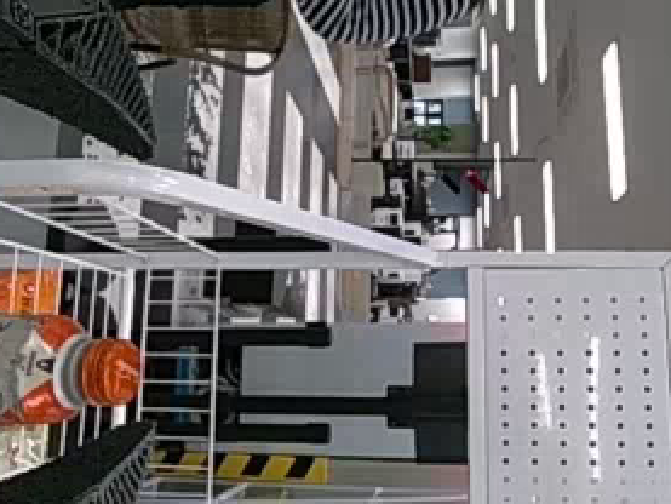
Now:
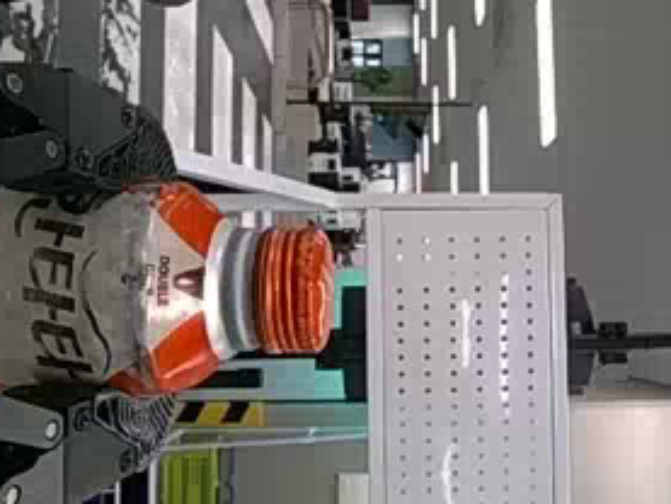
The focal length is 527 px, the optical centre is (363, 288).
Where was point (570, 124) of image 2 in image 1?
[641, 180]
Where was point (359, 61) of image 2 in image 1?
[421, 120]
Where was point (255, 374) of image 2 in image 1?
[322, 429]
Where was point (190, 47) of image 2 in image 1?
[265, 111]
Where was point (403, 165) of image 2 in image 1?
[464, 220]
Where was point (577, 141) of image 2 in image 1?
[650, 196]
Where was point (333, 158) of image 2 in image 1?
[395, 213]
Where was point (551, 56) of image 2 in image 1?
[619, 111]
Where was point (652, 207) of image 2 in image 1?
out of view
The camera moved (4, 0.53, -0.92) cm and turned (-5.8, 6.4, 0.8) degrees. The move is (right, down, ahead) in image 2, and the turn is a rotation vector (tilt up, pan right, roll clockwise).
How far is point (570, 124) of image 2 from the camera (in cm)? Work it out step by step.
In image 1: (641, 180)
Lens distortion: small
With the camera's turn undone = (641, 180) rotated by (5.8, -6.4, -0.8) degrees = (574, 127)
Parallax in x = 574 - 570 = 4 px, too small to triangulate
Estimated depth ≈ 370.4 cm
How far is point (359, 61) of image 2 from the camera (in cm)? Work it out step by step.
In image 1: (421, 120)
Lens distortion: small
With the camera's turn undone = (421, 120) rotated by (5.8, -6.4, -0.8) degrees = (360, 60)
Parallax in x = 360 - 359 = 1 px, too small to triangulate
Estimated depth ≈ 796.3 cm
